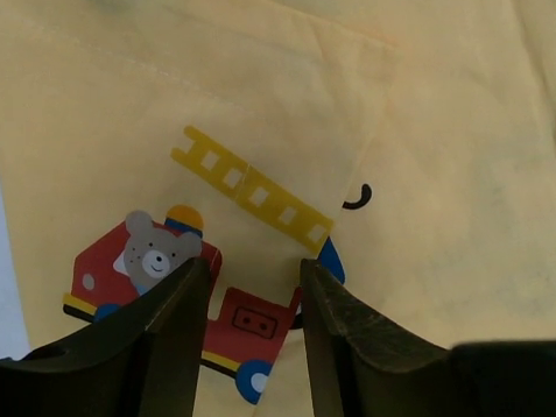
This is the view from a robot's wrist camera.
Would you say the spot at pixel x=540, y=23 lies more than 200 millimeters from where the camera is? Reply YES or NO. NO.
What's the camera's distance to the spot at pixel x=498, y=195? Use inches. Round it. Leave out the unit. 5
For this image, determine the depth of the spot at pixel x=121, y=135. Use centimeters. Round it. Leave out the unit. 15
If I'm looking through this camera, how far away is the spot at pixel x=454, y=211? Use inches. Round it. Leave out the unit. 5
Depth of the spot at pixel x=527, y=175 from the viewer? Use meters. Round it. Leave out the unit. 0.13
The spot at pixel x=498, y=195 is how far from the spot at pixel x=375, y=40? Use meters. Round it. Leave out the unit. 0.06
